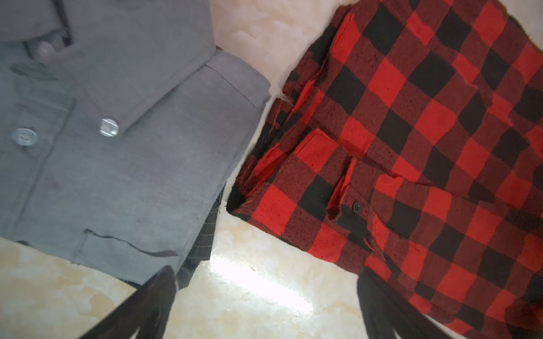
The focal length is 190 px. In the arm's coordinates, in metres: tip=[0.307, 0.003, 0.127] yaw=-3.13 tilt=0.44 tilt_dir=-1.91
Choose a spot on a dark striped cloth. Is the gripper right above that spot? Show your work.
Dark striped cloth: pixel (202, 246)
Going straight down, the gripper lands at: (247, 216)
Offset right in the picture ≈ -0.045 m
Offset up in the picture ≈ -0.029 m
Picture right, in the arm's axes = (cos(yaw), sin(yaw)) = (cos(-3.13), sin(-3.13)) = (-1.000, -0.012)
Picture up, in the arm's axes = (-sin(yaw), cos(yaw)) = (0.012, -1.000)
Move = offset right · picture right + offset up · picture up = -0.045 · (-1.000, -0.012) + (-0.029) · (0.012, -1.000) = (0.045, 0.030) m
Goal = tip + move = (0.307, 0.003) + (0.045, 0.030) = (0.352, 0.033) m
Length of the move = √(0.045² + 0.030²) = 0.054 m
Lined up (within 0.02 m)? 0.054 ≥ 0.02, so no
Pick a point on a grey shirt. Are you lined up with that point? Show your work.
Grey shirt: pixel (117, 176)
Going straight down, the gripper lands at: (247, 216)
Offset right in the picture ≈ -0.103 m
Offset up in the picture ≈ 0.043 m
Picture right, in the arm's axes = (cos(yaw), sin(yaw)) = (cos(-3.13), sin(-3.13)) = (-1.000, -0.012)
Picture up, in the arm's axes = (-sin(yaw), cos(yaw)) = (0.012, -1.000)
Move = offset right · picture right + offset up · picture up = -0.103 · (-1.000, -0.012) + 0.043 · (0.012, -1.000) = (0.104, -0.042) m
Goal = tip + move = (0.307, 0.003) + (0.104, -0.042) = (0.411, -0.039) m
Length of the move = √(0.104² + (-0.042)²) = 0.112 m
Lined up (within 0.02 m)? 0.112 ≥ 0.02, so no
